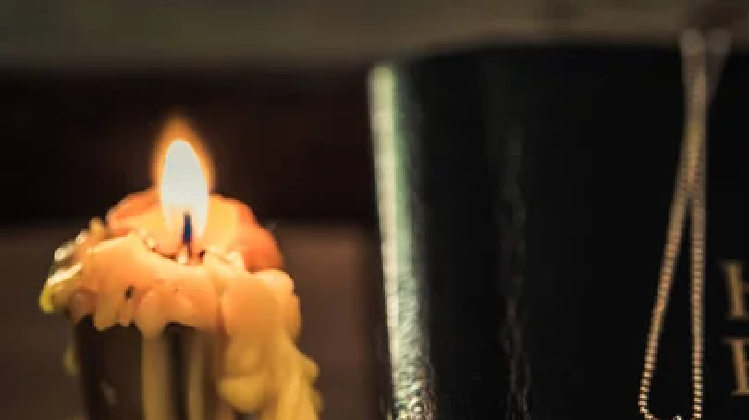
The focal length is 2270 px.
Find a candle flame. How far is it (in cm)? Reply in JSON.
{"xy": [184, 178], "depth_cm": 45.4}
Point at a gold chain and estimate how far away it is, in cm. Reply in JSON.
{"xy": [692, 208], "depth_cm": 51.9}
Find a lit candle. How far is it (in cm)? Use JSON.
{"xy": [193, 372], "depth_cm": 44.9}
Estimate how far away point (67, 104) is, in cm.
60.6
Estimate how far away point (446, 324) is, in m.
0.48
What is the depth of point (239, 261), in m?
0.45
